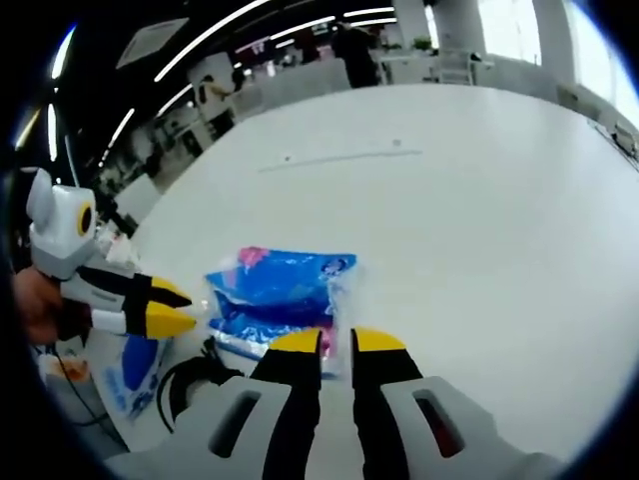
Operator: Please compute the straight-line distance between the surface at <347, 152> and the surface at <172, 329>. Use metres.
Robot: The direct distance between the surface at <347, 152> and the surface at <172, 329> works out to 0.331 m.
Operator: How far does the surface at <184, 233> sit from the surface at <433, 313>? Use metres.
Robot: The distance of the surface at <433, 313> from the surface at <184, 233> is about 0.386 m.
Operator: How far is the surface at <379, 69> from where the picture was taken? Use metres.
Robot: The photo places the surface at <379, 69> at a depth of 2.000 m.
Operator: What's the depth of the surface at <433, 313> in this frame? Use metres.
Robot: The camera is separated from the surface at <433, 313> by 0.136 m.
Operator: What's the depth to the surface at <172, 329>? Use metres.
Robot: The distance from the camera to the surface at <172, 329> is 0.124 m.
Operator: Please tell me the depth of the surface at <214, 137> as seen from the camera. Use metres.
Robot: The camera is separated from the surface at <214, 137> by 3.199 m.
